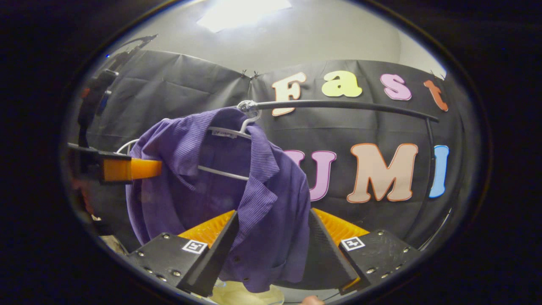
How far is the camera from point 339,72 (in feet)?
2.065

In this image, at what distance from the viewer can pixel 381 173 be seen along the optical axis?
0.435 m

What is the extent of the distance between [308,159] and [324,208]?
0.285 meters

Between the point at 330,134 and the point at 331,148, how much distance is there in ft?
0.265

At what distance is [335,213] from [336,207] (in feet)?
0.114

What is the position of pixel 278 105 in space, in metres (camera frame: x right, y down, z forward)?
(0.014, -0.120, 0.267)

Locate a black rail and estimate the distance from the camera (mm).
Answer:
[338,104], 225 mm

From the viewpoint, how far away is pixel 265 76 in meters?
1.020

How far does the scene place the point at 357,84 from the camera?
0.557 metres

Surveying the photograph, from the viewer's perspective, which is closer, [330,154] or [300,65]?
[330,154]

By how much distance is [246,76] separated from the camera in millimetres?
1082

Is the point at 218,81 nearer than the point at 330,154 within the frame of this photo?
No

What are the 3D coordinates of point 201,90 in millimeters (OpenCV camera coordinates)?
(-482, -508, 734)

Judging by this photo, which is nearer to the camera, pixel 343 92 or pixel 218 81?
pixel 343 92

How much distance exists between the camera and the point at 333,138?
0.588 meters

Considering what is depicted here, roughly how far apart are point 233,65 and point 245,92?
473mm

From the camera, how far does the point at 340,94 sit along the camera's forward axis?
0.610m

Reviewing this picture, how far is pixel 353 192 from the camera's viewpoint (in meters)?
0.501

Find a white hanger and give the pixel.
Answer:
(242, 133)
